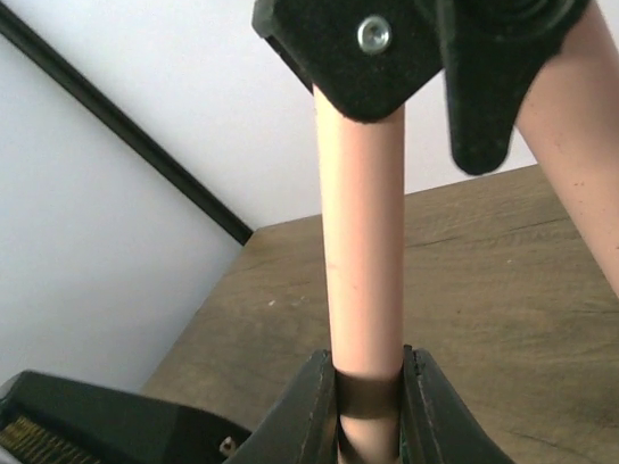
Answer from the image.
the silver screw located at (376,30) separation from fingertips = 2.7 inches.
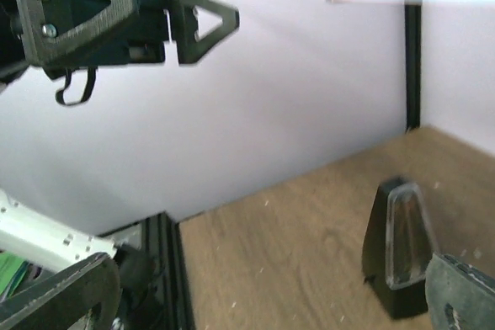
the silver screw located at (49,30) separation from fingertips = 7.8 inches.
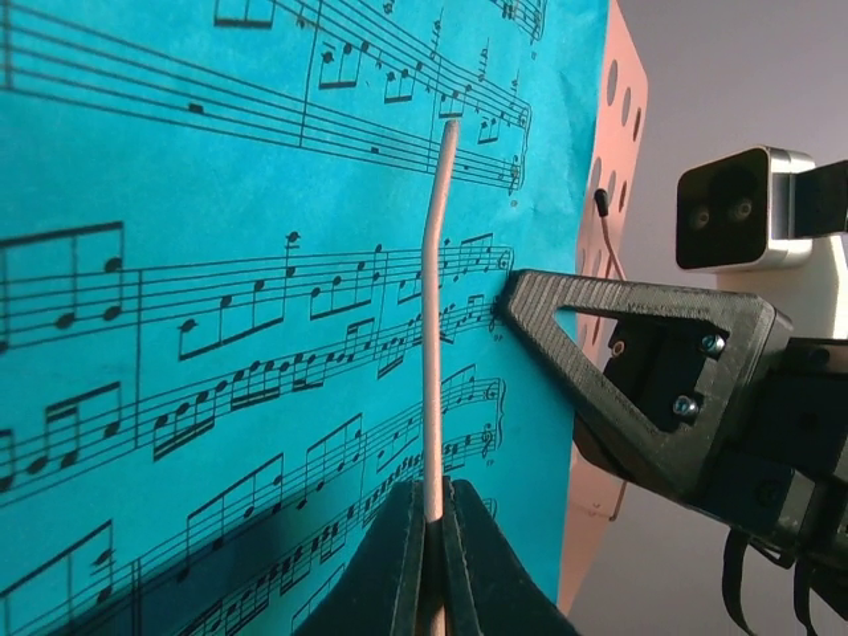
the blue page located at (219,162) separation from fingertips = 2.7 inches.
